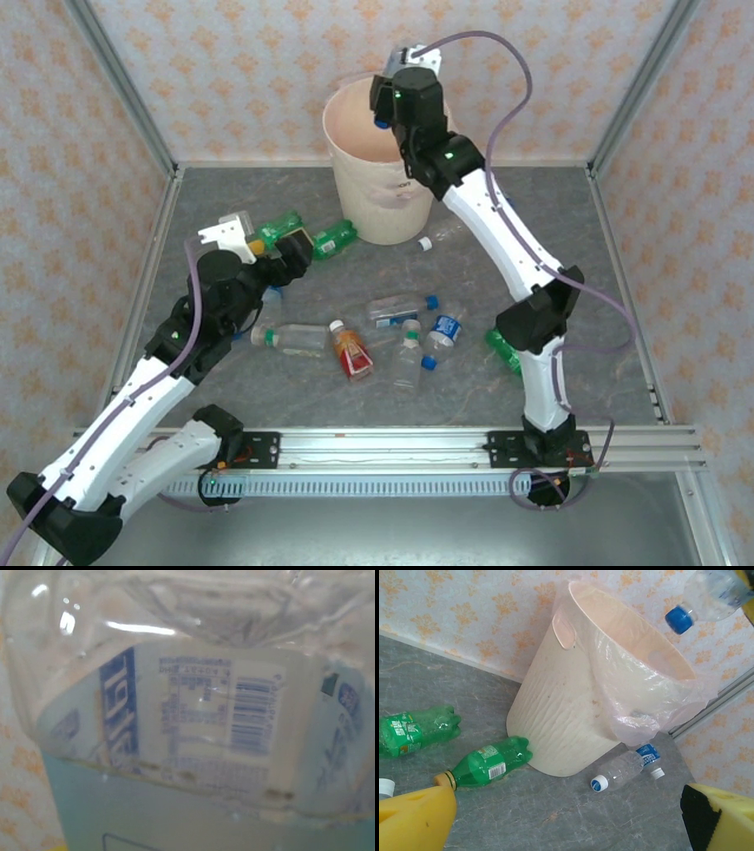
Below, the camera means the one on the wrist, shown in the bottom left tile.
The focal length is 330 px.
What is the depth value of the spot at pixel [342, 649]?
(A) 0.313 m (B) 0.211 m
(A)
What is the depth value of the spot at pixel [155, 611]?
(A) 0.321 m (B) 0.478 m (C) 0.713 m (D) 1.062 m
(A)
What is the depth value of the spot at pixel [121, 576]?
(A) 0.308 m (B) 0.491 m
(A)
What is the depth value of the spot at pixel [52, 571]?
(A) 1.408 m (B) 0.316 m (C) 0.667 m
(B)
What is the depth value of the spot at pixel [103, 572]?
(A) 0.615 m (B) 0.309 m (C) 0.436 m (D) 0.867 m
(B)
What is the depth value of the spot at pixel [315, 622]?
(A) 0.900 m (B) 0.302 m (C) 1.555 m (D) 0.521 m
(B)
